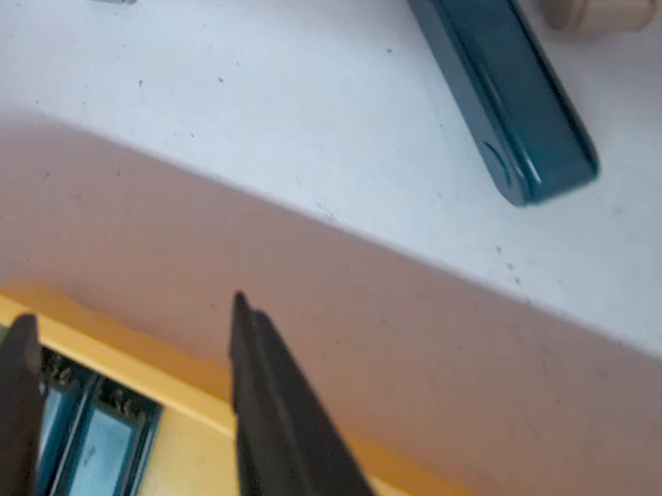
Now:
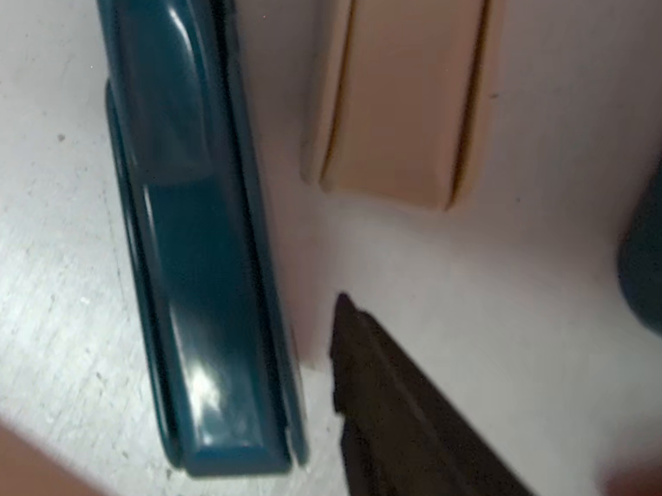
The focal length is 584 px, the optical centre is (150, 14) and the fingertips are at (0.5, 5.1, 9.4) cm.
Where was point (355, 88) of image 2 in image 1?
out of view
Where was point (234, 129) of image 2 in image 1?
[512, 3]
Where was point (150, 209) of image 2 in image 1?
[477, 38]
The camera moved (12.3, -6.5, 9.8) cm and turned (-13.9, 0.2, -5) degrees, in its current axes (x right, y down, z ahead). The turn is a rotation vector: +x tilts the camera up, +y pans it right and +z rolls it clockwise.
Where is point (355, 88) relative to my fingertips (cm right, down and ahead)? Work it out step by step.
Same point in image 1: out of view, so can't triangulate
Estimated depth ≈ 9.9 cm
Right of the camera = (x − centre x) × depth / focal length = (355 − 150) × 9.9 / 584 = 3.5 cm
Down from the camera = (y − centre y) × depth / focal length = (88 − 14) × 9.9 / 584 = 1.3 cm
From the fingertips = (right, down, depth) − fingertips = (3.5, 1.3, 9.9) − (0.5, 5.1, 9.4) = (3.0, -3.8, 0.5) cm
Between the fingers? no
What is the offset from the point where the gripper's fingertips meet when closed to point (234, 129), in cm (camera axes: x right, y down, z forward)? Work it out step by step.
Same point in image 1: (512, 3)
Lens distortion: small
Without the rotation = (512, 3) rotated by (13.9, -0.2, 5) degrees = (525, -109)
Disparity in x = 525 − 234 = 291 px
Pixels from centre = 525 − 150 = 375 px
Depth = (focal length × move right − pixels from centre × move ahead) / disparity = (584 × 12.3 − 375 × 9.8) / 291 = (7183.2 − 3675) / 291 = 3508.2 / 291 = 12.1 cm
Right of the camera ≈ 1.7 cm
Down from the camera ≈ 2.2 cm
From the fingertips = (right, down, depth) − fingertips = (1.7, 2.2, 12.1) − (0.5, 5.1, 9.4) = (1.2, -2.9, 2.7) cm
Between the fingers? no
